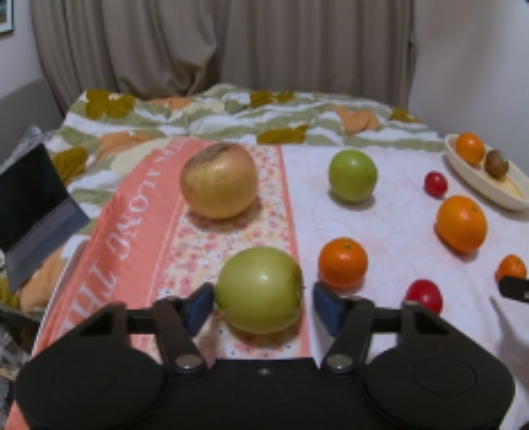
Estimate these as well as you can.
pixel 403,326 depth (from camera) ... 7.4 cm
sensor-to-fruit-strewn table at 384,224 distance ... 23.2 cm
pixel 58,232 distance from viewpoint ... 50.5 cm
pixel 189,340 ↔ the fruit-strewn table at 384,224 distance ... 21.7 cm
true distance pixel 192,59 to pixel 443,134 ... 129.9 cm
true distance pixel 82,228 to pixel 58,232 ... 9.0 cm
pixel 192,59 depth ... 106.7 cm
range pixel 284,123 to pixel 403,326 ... 88.1 cm
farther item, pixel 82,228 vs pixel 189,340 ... Pixel 82,228
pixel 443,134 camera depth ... 100.0 cm
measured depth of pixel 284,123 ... 87.5 cm
